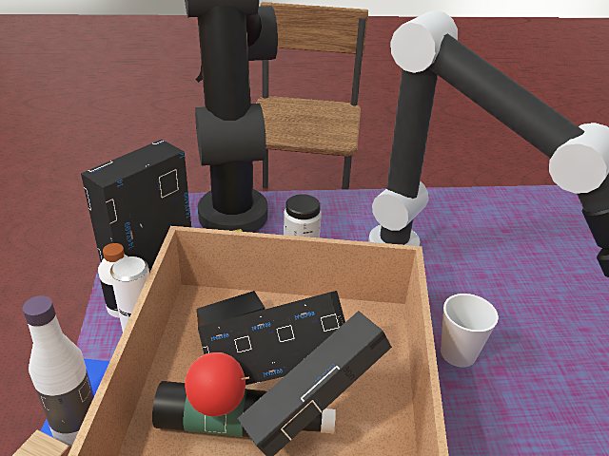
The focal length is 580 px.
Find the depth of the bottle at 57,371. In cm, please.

65.6 centimetres

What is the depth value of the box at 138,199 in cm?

91.3 centimetres

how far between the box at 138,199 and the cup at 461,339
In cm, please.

53.2 centimetres

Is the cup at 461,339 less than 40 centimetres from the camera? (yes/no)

No

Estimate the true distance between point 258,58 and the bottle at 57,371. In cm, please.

74.9 centimetres

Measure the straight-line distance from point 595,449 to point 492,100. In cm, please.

48.8 centimetres

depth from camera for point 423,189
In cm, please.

102.2 centimetres

